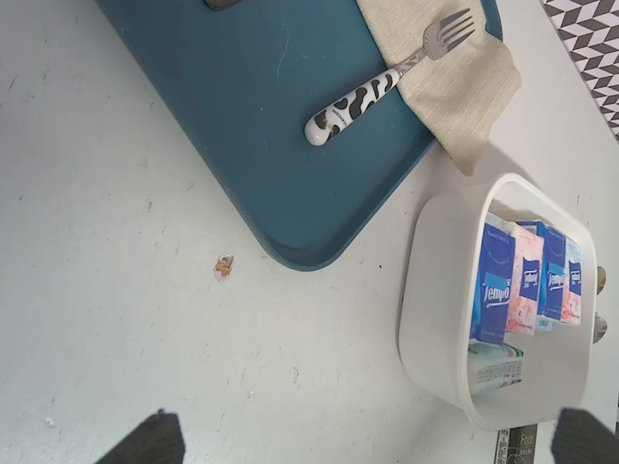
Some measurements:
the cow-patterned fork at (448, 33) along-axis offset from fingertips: 27.7 centimetres
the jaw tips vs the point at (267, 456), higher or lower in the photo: higher
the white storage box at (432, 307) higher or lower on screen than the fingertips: higher
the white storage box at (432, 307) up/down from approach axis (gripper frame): down: 10.5 centimetres
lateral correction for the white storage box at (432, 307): right
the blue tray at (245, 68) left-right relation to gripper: left
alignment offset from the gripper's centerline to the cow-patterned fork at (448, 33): right: 8.6 centimetres; up: 4.7 centimetres
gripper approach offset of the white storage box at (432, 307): 15.0 centimetres
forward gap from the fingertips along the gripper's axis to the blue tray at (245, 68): 15.9 centimetres
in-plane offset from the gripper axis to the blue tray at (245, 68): left: 5.2 centimetres; up: 4.4 centimetres
